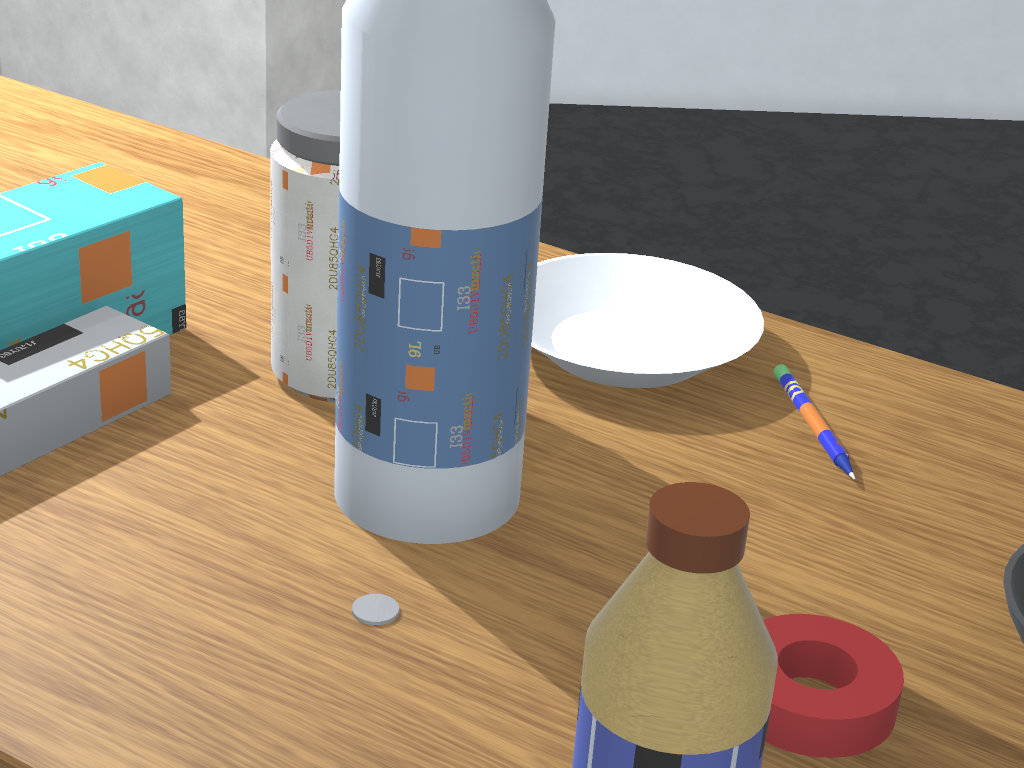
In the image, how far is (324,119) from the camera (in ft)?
2.86

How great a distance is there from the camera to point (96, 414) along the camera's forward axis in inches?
34.69

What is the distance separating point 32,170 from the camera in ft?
3.82

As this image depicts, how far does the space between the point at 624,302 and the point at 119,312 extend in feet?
0.94

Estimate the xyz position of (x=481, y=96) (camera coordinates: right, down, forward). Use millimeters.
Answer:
(-12, -114, 717)

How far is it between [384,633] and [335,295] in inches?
7.94

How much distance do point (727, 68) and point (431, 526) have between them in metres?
2.98

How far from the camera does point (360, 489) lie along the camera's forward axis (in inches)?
32.12

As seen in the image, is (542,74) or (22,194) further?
(22,194)

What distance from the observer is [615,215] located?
3190 mm

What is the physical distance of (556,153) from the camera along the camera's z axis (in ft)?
11.27

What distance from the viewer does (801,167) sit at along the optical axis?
3448 mm

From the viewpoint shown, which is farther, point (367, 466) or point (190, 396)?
point (190, 396)

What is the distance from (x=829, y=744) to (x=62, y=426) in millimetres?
395

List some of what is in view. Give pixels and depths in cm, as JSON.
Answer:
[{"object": "bottle", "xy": [680, 647], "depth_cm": 53.6}, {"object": "plate", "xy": [639, 319], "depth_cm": 102.0}]

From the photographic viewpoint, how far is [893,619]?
78.7 centimetres

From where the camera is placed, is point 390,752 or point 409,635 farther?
point 409,635

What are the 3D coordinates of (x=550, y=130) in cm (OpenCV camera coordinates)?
(7.6, -49.8, 354.0)
